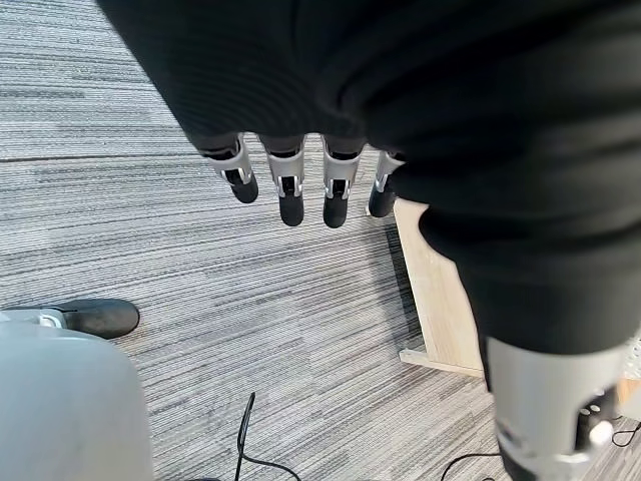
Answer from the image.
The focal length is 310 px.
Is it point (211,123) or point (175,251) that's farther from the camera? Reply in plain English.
Probably point (175,251).
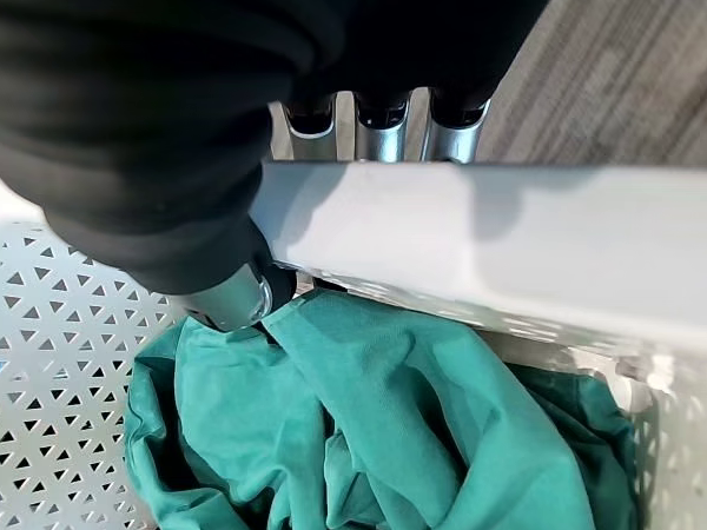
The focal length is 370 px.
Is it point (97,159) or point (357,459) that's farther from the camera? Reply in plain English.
Probably point (357,459).
